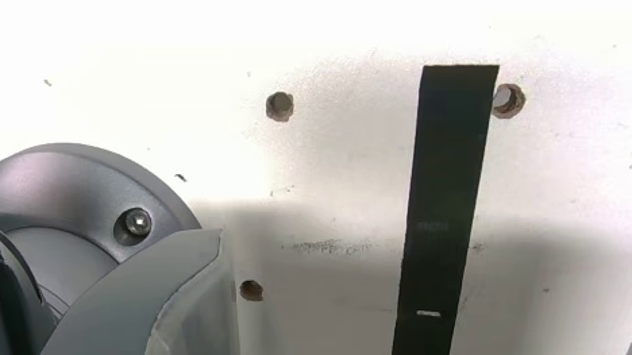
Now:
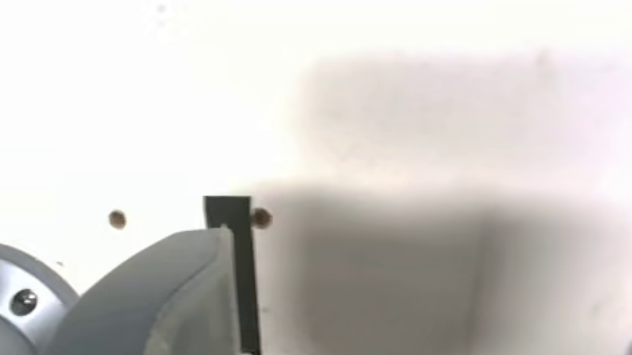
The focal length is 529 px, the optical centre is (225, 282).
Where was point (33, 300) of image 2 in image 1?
[144, 223]
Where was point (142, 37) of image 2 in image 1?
out of view
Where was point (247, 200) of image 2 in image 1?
[494, 71]
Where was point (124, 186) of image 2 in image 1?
[301, 53]
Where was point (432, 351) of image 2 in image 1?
out of view
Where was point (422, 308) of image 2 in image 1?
out of view
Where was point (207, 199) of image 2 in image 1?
[429, 70]
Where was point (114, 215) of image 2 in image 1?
[272, 100]
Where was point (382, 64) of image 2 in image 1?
out of view
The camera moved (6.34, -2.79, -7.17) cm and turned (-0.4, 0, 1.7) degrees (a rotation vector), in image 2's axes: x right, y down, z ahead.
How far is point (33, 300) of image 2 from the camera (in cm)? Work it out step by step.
Match in image 1: (144, 223)
Lens distortion: small
Corrected for the turn = (144, 223) rotated by (0.4, 0, -1.7) degrees = (142, 222)
Shift in x = 142 - 33 = 109 px
Pixels from centre = 142 - 225 = -83 px
Depth = (focal length * move right - pixels from centre * move ahead) / shift = (529 * 6.34 - (-83) * (-7.17)) / 109 = (3353.86 - 595.11) / 109 = 2758.75 / 109 = 25.3 cm
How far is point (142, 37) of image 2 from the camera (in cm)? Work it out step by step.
Match in image 1: out of view, so can't triangulate
Depth ≈ 19.4 cm
